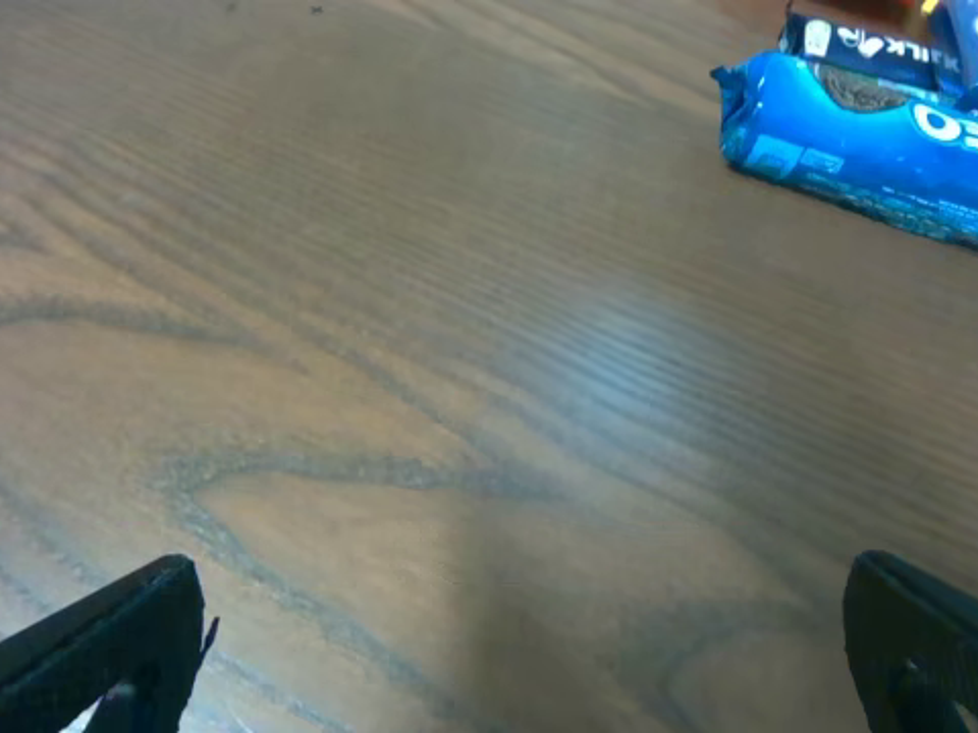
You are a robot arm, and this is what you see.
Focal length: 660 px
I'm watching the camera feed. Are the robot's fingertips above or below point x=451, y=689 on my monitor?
above
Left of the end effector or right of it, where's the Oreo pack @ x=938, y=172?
right
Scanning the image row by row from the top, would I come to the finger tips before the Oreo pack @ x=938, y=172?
no
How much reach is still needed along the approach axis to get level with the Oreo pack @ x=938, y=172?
17.3 centimetres
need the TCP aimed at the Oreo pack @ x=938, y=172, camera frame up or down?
up
